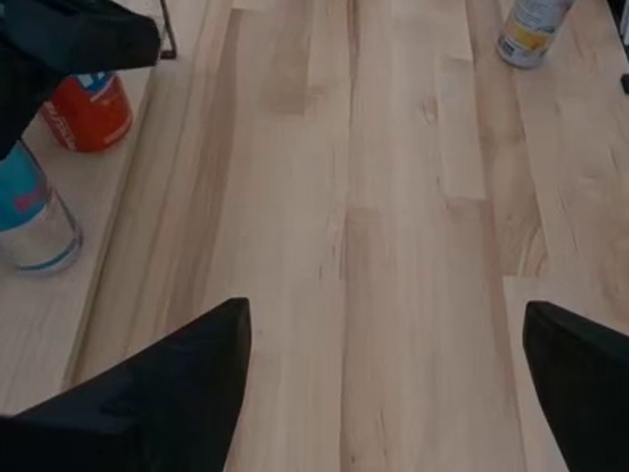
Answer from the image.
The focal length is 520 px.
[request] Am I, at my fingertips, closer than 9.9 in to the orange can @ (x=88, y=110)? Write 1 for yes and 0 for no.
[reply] 0
